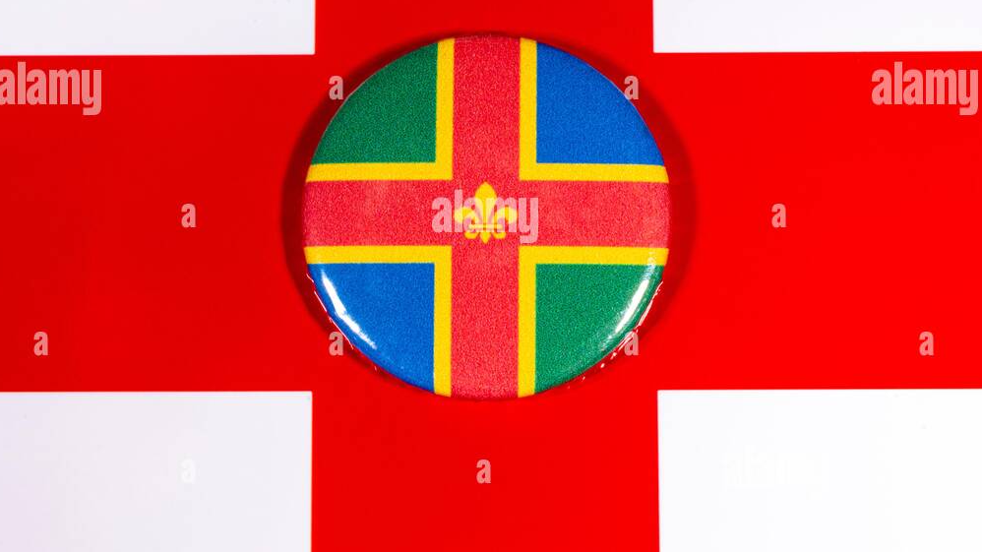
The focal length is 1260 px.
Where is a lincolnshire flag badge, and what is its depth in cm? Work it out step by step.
Location: (485, 217)
Opposite edges: (304, 246), (667, 190)
Size in pixels = √((667 - 304)² + (246 - 190)²) = 367 px
Physical size ≈ 2.5 cm
Depth = focal length × physical size / size in pixels = 1260 × 2.5 / 367 = 8.6 cm
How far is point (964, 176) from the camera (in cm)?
8.9
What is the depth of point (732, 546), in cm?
8.8
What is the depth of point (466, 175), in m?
0.09
